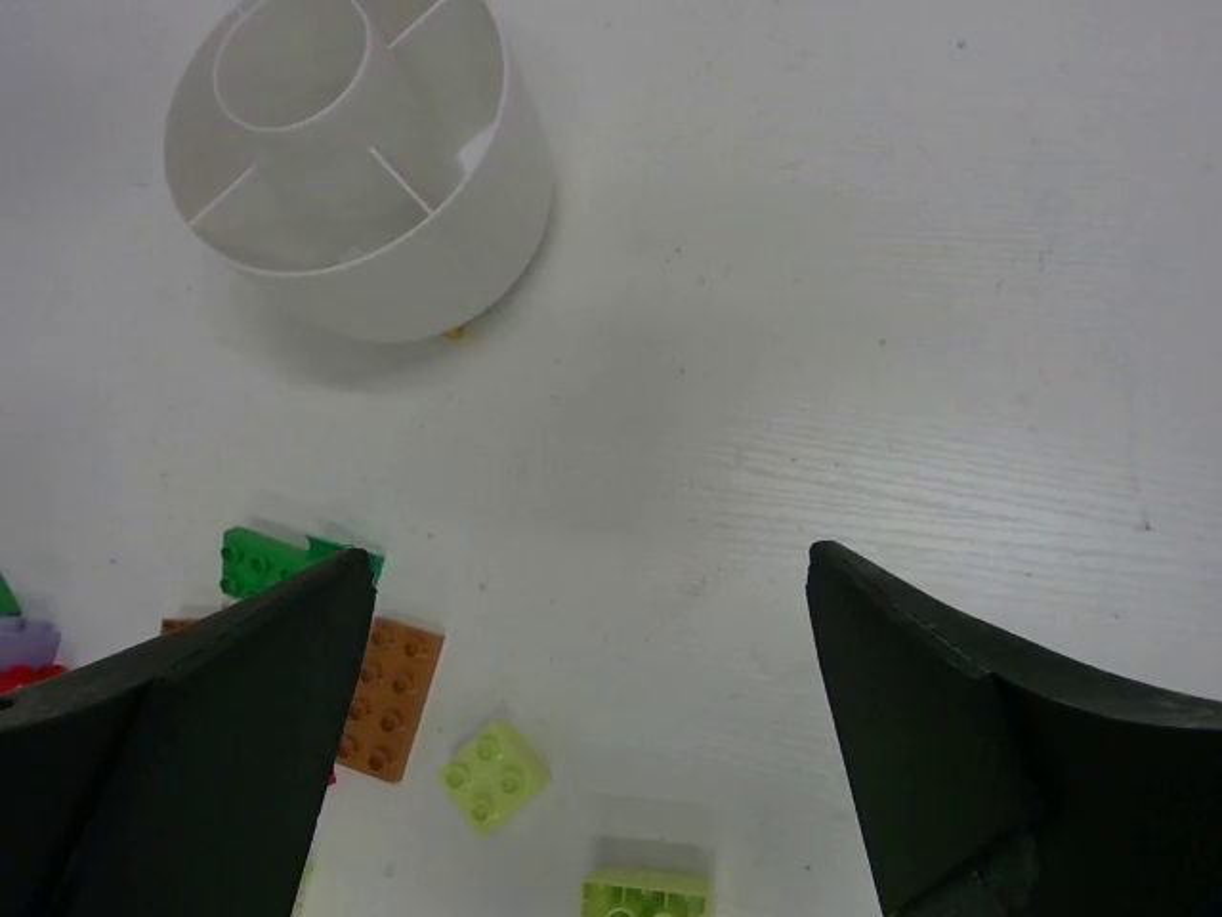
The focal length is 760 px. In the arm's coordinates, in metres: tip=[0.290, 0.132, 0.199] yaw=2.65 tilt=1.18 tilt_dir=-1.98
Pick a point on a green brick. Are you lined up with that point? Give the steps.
Green brick: pixel (493, 774)
Going straight down, the gripper lands at: (686, 631)
Error right in the image ~ -0.076 m
Error up in the image ~ -0.055 m
Image right, in the arm's axes = (cos(yaw), sin(yaw)) = (cos(2.65), sin(2.65)) = (-0.882, 0.472)
Image up, in the arm's axes = (-sin(yaw), cos(yaw)) = (-0.472, -0.882)
Move = error right * image right + error up * image up = -0.076 * (-0.882, 0.472) + (-0.055) * (-0.472, -0.882) = (0.093, 0.013) m
Goal = tip + move = (0.290, 0.132) + (0.093, 0.013) = (0.383, 0.145) m
Distance to move = sqrt(0.093**2 + 0.013**2) = 0.094 m
Lined up (within 0.02 m)? 0.094 >= 0.02, so no
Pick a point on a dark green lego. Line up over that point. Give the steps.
Dark green lego: pixel (256, 562)
Going straight down, the gripper lands at: (686, 631)
Error right in the image ~ -0.187 m
Error up in the image ~ 0.032 m
Image right, in the arm's axes = (cos(yaw), sin(yaw)) = (cos(2.65), sin(2.65)) = (-0.882, 0.472)
Image up, in the arm's axes = (-sin(yaw), cos(yaw)) = (-0.472, -0.882)
Move = error right * image right + error up * image up = -0.187 * (-0.882, 0.472) + 0.032 * (-0.472, -0.882) = (0.150, -0.116) m
Goal = tip + move = (0.290, 0.132) + (0.150, -0.116) = (0.440, 0.016) m
Distance to move = sqrt(0.150**2 + (-0.116)**2) = 0.190 m
Already lined up (within 0.02 m)? 0.190 >= 0.02, so no
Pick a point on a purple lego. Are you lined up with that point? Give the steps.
Purple lego: pixel (27, 639)
Going straight down, the gripper lands at: (686, 631)
Error right in the image ~ -0.309 m
Error up in the image ~ 0.001 m
Image right, in the arm's axes = (cos(yaw), sin(yaw)) = (cos(2.65), sin(2.65)) = (-0.882, 0.472)
Image up, in the arm's axes = (-sin(yaw), cos(yaw)) = (-0.472, -0.882)
Move = error right * image right + error up * image up = -0.309 * (-0.882, 0.472) + 0.001 * (-0.472, -0.882) = (0.272, -0.147) m
Goal = tip + move = (0.290, 0.132) + (0.272, -0.147) = (0.562, -0.015) m
Distance to move = sqrt(0.272**2 + (-0.147)**2) = 0.309 m
Lined up (within 0.02 m)? 0.309 >= 0.02, so no
